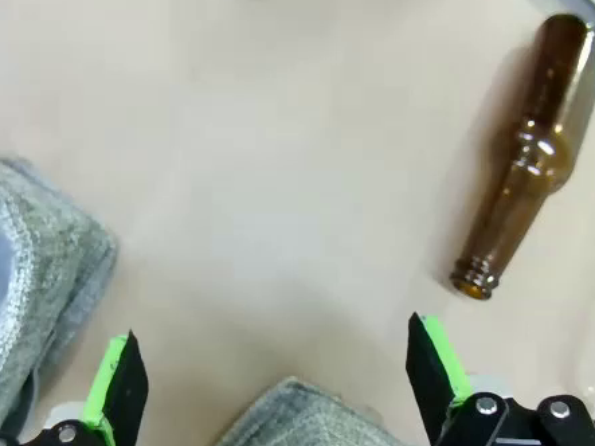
What's the distance from my viewpoint to the point at (139, 73)? Measure in mm. Leave out the unit. 249
What's the distance from my viewpoint to the point at (368, 101)? Measure in mm. Leave out the unit. 275
What's the distance from my viewpoint to the point at (134, 15)? Measure in mm. Leave out the unit. 252
What's the distance from my viewpoint to the point at (441, 18)? Measure in mm. Leave out the unit. 294
What's the distance from my viewpoint to the point at (353, 273)? Measure in mm. Leave out the unit. 263
What's the distance from my viewpoint to the point at (365, 58)? Measure in mm. Leave out the unit. 278
How far from the camera would you say the point at (2, 61) is? Measure in mm. Leave out the unit. 233
how far apart the point at (139, 73) and the point at (134, 15)
Measure in mm. Leave out the unit. 37
